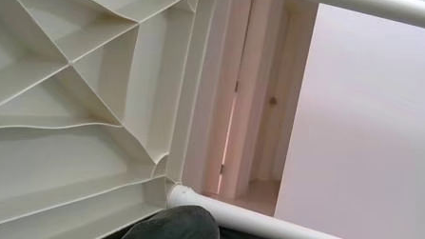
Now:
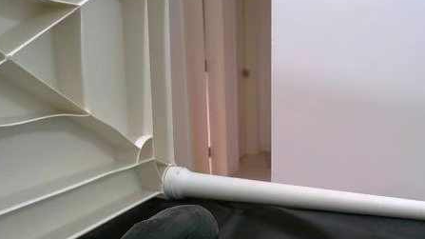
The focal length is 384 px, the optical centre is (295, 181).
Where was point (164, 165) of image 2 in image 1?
[172, 182]
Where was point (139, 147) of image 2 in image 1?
[155, 162]
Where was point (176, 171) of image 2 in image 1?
[182, 190]
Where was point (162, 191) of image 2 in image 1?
[164, 208]
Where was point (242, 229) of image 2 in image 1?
out of view
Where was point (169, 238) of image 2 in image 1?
on the gripper
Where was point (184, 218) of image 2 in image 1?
on the gripper
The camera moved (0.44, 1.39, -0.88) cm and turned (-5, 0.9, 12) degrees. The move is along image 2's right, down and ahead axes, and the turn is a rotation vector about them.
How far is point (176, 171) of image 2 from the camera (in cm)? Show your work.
Match in image 1: (182, 190)
Lens distortion: small
Without the rotation = (182, 190) rotated by (5, -0.9, -12) degrees = (176, 181)
Shift in y = 181 − 171 = 10 px
Pixels from centre = 181 − 181 = 0 px
Depth = (focal length × move down − pixels from centre × move ahead) / shift = (384 × 1.39 − 0 × (-0.88)) / 10 = (533.76 − 0) / 10 = 533.76 / 10 = 53.4 cm
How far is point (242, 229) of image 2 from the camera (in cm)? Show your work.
Match in image 1: out of view, so can't triangulate
Estimated depth ≈ 49.8 cm
